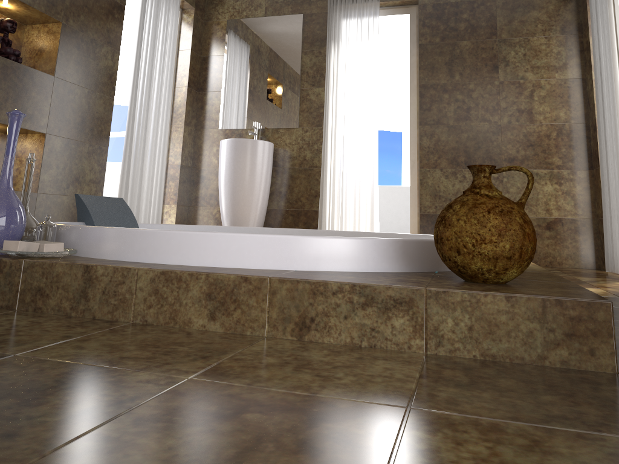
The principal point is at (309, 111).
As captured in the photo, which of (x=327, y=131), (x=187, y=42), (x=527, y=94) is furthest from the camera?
(x=187, y=42)

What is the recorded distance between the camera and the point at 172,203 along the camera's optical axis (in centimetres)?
458

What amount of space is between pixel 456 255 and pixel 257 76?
12.5 ft

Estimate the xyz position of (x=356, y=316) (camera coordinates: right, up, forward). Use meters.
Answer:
(0.10, -0.42, 1.07)

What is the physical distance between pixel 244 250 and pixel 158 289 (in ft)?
0.74

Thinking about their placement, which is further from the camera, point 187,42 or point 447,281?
point 187,42

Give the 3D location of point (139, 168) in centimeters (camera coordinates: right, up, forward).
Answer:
(-129, -43, 395)

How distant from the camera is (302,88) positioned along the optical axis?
15.4 feet

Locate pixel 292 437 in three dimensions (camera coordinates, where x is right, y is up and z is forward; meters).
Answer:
(-0.02, -0.37, 0.60)

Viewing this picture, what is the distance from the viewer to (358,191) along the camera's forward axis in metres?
4.31

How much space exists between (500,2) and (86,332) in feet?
13.4

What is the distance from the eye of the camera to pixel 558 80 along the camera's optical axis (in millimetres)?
4096

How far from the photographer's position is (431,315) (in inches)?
40.7

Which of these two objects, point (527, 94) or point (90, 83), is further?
point (527, 94)

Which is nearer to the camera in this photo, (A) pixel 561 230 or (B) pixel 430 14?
(A) pixel 561 230

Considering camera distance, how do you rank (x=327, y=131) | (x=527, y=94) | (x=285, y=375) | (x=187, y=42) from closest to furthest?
(x=285, y=375) < (x=527, y=94) < (x=327, y=131) < (x=187, y=42)

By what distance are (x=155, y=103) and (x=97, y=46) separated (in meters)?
0.74

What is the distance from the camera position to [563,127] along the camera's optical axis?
4.01 metres

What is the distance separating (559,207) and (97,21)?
361cm

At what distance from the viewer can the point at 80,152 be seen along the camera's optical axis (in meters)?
3.43

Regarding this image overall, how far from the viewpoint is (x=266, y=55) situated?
191 inches

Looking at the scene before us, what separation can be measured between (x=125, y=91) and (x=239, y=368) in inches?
171

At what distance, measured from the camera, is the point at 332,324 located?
1.08 m
